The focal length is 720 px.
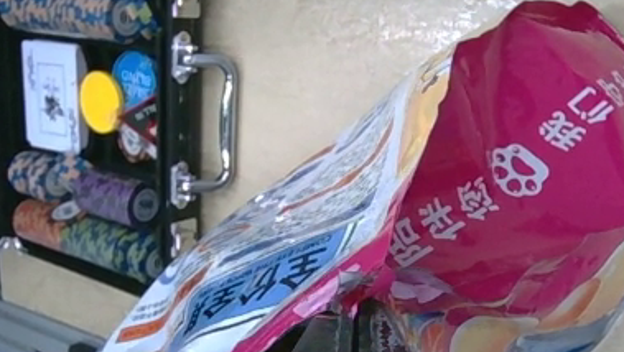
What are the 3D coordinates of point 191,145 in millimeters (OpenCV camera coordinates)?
(-92, -22, 563)

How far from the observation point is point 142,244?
1.890ft

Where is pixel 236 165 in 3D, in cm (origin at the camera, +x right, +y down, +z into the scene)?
(-5.7, -0.7, 56.0)

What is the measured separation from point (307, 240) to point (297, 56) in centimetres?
36.2

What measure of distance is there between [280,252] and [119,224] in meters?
0.463

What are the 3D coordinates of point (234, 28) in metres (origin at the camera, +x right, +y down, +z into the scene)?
(-0.056, -0.107, 0.540)

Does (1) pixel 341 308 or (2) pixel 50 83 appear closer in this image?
(1) pixel 341 308

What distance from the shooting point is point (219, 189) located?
1.838ft

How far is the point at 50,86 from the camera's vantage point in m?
0.631

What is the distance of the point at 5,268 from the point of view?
773 mm

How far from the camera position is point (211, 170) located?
571 mm

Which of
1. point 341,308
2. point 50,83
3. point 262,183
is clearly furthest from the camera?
point 50,83

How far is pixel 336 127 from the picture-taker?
49.9cm

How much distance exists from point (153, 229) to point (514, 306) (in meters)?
0.439

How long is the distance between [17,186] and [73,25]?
168 mm

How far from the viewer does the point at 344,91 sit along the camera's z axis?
491 mm

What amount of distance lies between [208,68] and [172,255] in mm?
147

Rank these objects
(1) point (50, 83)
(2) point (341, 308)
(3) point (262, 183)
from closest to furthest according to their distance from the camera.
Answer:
(2) point (341, 308) → (3) point (262, 183) → (1) point (50, 83)

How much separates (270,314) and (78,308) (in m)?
0.615

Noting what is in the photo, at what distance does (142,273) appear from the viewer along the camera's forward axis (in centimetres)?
57.7

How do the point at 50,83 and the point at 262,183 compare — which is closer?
the point at 262,183

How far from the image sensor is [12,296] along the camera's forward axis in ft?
2.547
